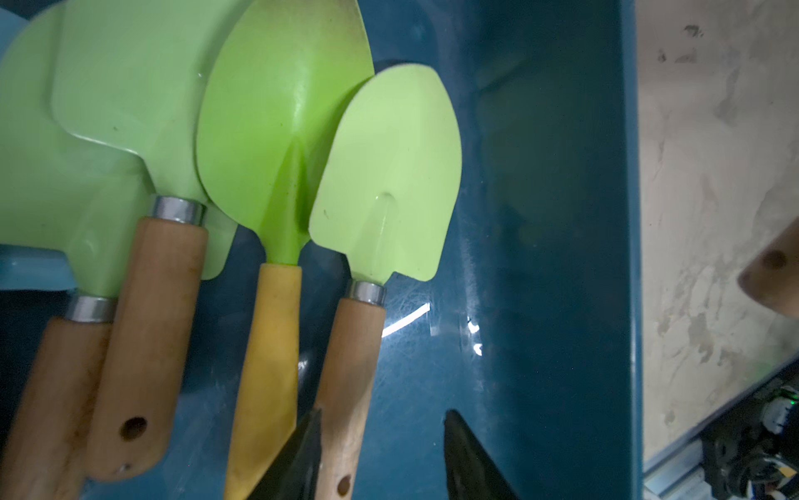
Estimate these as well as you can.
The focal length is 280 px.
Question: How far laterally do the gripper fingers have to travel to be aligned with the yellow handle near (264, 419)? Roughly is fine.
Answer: 5 cm left.

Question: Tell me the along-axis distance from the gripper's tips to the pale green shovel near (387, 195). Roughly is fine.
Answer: 6 cm along the approach axis.

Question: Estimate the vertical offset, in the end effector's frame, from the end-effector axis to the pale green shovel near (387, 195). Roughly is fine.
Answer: It's 5 cm up.

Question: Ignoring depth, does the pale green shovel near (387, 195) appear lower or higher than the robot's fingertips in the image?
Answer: In the image, the pale green shovel near (387, 195) appears higher than the robot's fingertips.

